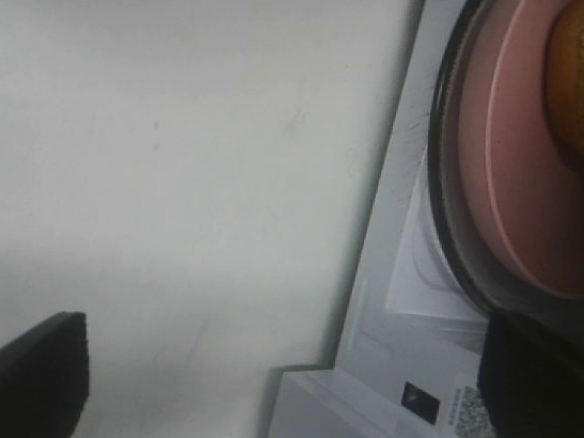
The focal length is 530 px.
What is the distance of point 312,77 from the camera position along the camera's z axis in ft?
0.977

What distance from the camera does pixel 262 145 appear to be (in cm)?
28.9

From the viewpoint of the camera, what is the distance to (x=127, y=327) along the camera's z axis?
26.4 centimetres

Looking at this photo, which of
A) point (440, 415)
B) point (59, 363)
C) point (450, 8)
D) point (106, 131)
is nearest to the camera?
point (59, 363)

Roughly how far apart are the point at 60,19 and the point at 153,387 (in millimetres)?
181

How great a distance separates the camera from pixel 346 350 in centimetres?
27.4

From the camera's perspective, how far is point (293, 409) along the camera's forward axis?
299 millimetres

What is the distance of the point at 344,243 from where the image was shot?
1.075 feet

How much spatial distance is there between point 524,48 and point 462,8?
58 millimetres

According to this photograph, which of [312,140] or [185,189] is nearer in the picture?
[185,189]

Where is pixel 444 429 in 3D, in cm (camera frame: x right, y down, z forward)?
(6.0, 8.4, 21.5)

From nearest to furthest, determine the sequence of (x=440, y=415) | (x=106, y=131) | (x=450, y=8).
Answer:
(x=440, y=415) → (x=106, y=131) → (x=450, y=8)

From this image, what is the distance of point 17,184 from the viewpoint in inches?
9.00

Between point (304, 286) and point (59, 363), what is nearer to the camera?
point (59, 363)

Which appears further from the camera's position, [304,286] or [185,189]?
[304,286]

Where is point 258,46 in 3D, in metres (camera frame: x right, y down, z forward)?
(-0.017, -0.090, 0.278)

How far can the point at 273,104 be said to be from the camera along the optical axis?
0.288 metres

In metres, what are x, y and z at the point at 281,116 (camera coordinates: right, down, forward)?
(-0.006, -0.056, 0.292)

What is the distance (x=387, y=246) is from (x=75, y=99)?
16.2 cm

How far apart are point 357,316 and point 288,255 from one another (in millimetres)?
58

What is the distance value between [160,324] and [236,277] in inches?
1.84

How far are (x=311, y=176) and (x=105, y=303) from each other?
131 millimetres

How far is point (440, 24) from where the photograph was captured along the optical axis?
29.4 centimetres
